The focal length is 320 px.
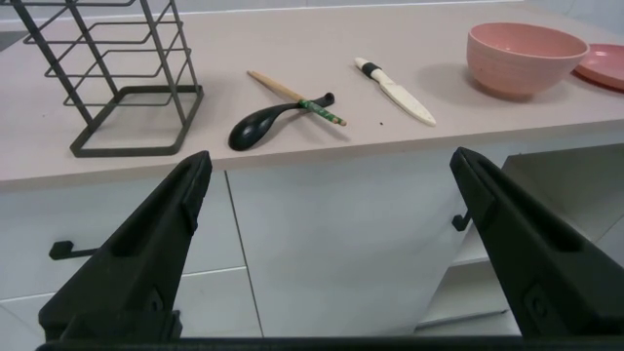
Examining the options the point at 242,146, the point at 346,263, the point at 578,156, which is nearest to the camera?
the point at 242,146

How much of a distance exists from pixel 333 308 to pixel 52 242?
1.657 feet

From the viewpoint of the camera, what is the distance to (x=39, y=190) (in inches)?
13.80

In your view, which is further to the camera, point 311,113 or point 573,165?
point 573,165

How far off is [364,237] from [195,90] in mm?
339

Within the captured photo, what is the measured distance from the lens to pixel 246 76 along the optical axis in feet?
1.667

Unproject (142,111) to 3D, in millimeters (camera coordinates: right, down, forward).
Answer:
(-225, -89, 424)

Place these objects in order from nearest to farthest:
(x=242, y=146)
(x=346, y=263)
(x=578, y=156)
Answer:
(x=242, y=146)
(x=346, y=263)
(x=578, y=156)

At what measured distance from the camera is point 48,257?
0.431 metres

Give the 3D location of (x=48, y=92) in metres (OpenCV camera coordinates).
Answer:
(-0.385, -0.126, 0.463)

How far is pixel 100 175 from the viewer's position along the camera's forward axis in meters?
0.340

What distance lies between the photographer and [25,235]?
15.60 inches

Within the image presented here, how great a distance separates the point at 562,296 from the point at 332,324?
727 mm

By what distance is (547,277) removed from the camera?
0.254 feet

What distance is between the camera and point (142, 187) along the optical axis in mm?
372

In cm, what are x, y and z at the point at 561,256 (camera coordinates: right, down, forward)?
(6.1, 1.9, 7.7)

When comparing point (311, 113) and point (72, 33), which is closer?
point (311, 113)

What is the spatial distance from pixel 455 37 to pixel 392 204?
1.396 ft

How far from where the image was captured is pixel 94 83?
48.3 cm

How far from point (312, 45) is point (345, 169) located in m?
0.331

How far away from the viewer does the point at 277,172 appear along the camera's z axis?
386 millimetres

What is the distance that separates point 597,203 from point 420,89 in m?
0.546

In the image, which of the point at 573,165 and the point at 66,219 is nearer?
the point at 66,219
